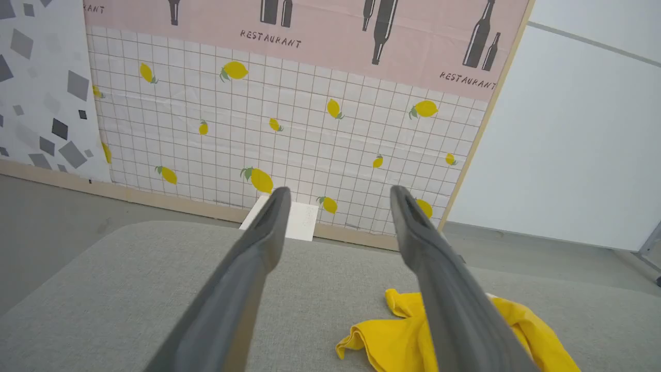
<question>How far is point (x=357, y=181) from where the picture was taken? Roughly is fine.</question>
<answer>89 cm</answer>
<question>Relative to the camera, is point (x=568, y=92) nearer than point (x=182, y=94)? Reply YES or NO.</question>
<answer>NO</answer>
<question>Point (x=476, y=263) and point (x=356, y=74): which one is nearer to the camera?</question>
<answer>point (x=356, y=74)</answer>
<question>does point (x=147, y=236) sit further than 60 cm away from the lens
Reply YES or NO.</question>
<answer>NO</answer>
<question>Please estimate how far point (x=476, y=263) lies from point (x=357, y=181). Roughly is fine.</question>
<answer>61 cm</answer>
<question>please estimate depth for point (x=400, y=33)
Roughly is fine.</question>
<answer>70 cm</answer>
